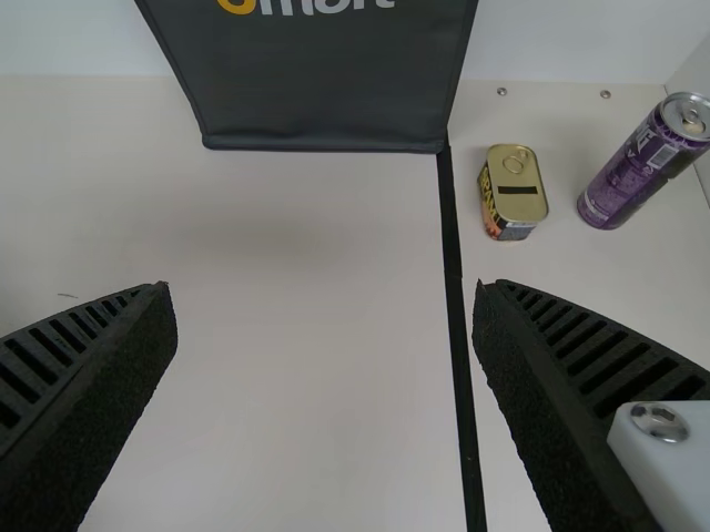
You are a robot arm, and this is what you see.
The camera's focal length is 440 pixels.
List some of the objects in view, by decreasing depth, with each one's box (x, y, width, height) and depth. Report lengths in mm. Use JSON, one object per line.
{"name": "small rectangular tin can", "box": [478, 144, 70, 97], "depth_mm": 458}
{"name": "black fabric storage bin", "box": [136, 0, 341, 153], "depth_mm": 437}
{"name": "purple beverage can", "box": [577, 92, 133, 137], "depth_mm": 364}

